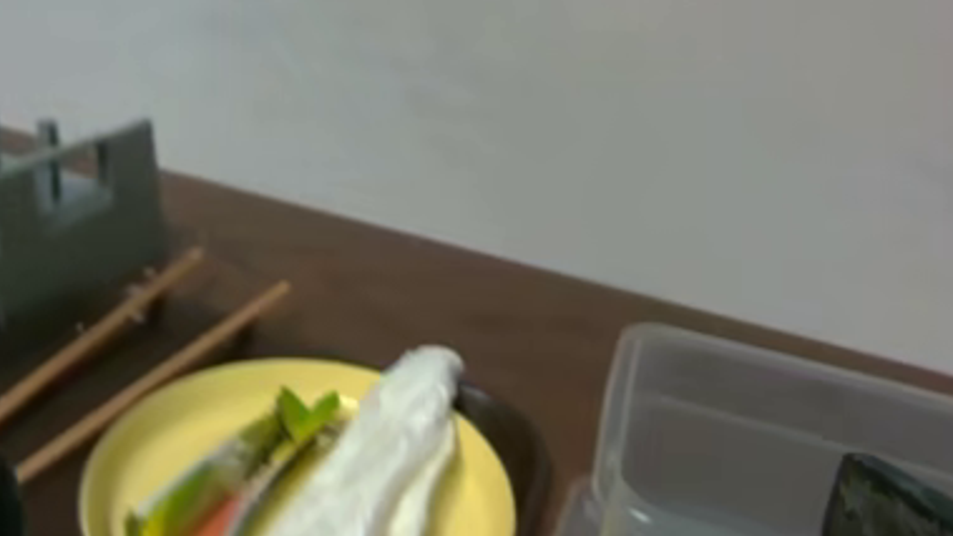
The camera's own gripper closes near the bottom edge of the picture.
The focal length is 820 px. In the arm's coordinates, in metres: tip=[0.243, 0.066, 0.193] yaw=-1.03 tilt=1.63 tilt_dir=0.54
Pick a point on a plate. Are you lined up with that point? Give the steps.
Plate: pixel (471, 507)
Going straight down, the gripper lands: below the image
Gap right in the image ≈ 0.042 m
Gap up in the image ≈ 0.226 m
Image right, in the arm's axes = (cos(yaw), sin(yaw)) = (cos(-1.03), sin(-1.03)) = (0.515, -0.857)
Image up, in the arm's axes = (-sin(yaw), cos(yaw)) = (0.857, 0.515)
Move = gap right × image right + gap up × image up = 0.042 × (0.515, -0.857) + 0.226 × (0.857, 0.515) = (0.215, 0.080) m
Target = tip + move = (0.243, 0.066) + (0.215, 0.080) = (0.458, 0.146) m
Length of the move = √(0.215² + 0.080²) = 0.229 m
Lined up (within 0.02 m)? 0.229 ≥ 0.02, so no
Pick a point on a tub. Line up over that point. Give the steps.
Tub: pixel (750, 507)
Going straight down, the gripper lands: below the image
Gap right in the image ≈ 0.167 m
Gap up in the image ≈ 0.222 m
Image right, in the arm's axes = (cos(yaw), sin(yaw)) = (cos(-1.03), sin(-1.03)) = (0.515, -0.857)
Image up, in the arm's axes = (-sin(yaw), cos(yaw)) = (0.857, 0.515)
Move = gap right × image right + gap up × image up = 0.167 × (0.515, -0.857) + 0.222 × (0.857, 0.515) = (0.276, -0.029) m
Target = tip + move = (0.243, 0.066) + (0.276, -0.029) = (0.519, 0.037) m
Length of the move = √(0.276² + (-0.029)²) = 0.278 m
Lined up before moving (within 0.02 m)? 0.278 ≥ 0.02, so no
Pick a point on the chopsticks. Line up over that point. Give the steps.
Chopsticks: pixel (76, 351)
Going straight down, the gripper lands: below the image
Gap right in the image ≈ -0.169 m
Gap up in the image ≈ 0.308 m
Image right, in the arm's axes = (cos(yaw), sin(yaw)) = (cos(-1.03), sin(-1.03)) = (0.515, -0.857)
Image up, in the arm's axes = (-sin(yaw), cos(yaw)) = (0.857, 0.515)
Move = gap right × image right + gap up × image up = -0.169 × (0.515, -0.857) + 0.308 × (0.857, 0.515) = (0.177, 0.303) m
Target = tip + move = (0.243, 0.066) + (0.177, 0.303) = (0.420, 0.369) m
Length of the move = √(0.177² + 0.303²) = 0.351 m
Lined up before moving (within 0.02 m)? 0.351 ≥ 0.02, so no
